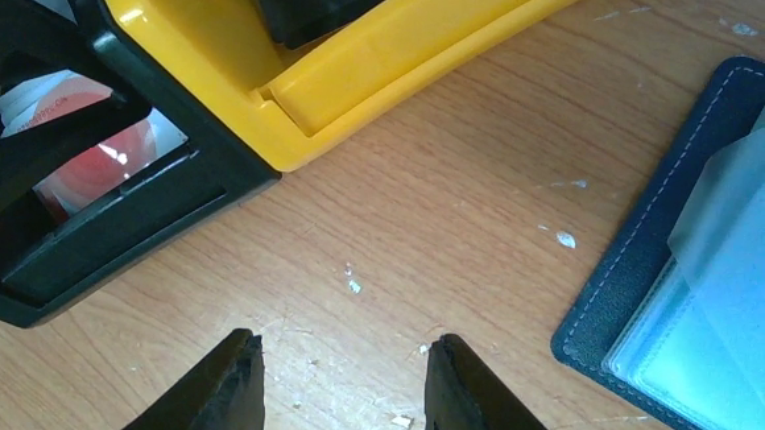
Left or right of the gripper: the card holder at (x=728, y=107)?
Right
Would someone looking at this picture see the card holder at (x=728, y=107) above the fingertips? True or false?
True
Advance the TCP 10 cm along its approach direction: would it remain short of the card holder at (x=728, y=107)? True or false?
False
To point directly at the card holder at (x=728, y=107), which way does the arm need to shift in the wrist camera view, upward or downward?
Up
